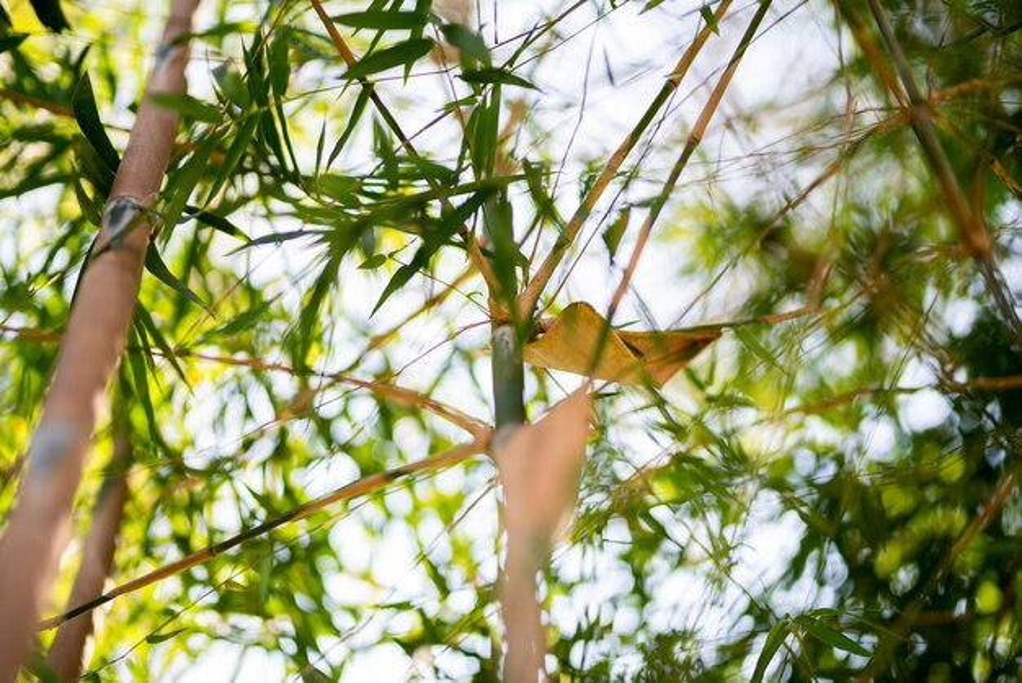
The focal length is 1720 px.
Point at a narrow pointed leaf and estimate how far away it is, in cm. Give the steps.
Pixel: (93, 123)
Edges: (79, 79), (113, 170)
Size in pixels = √((113 - 79)² + (170 - 79)²) = 97 px
Actual size ≈ 10.3 cm
Distance from the camera = focal length · actual size / size in pixels = 1720 · 10.3 / 97 = 182.6 cm
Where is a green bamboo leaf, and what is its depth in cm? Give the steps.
Pixel: (433, 244)
Edges: (369, 314), (487, 188)
Size in pixels = √((487 - 369)² + (314 - 188)²) = 173 px
Actual size ≈ 17.5 cm
Distance from the camera = focal length · actual size / size in pixels = 1720 · 17.5 / 173 = 174.0 cm
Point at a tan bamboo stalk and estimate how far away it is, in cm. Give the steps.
Pixel: (276, 523)
Edges: (38, 624), (488, 435)
Size in pixels = √((488 - 38)² + (624 - 435)²) = 488 px
Actual size ≈ 54.8 cm
Distance from the camera = focal length · actual size / size in pixels = 1720 · 54.8 / 488 = 193.1 cm
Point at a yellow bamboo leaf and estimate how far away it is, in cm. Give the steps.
Pixel: (616, 348)
Edges: (528, 343), (715, 339)
Size in pixels = √((715 - 528)² + (343 - 339)²) = 187 px
Actual size ≈ 19.4 cm
Distance from the camera = focal length · actual size / size in pixels = 1720 · 19.4 / 187 = 178.4 cm
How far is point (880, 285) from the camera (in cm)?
226.3
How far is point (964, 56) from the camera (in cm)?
229.7
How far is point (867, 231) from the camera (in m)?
2.377
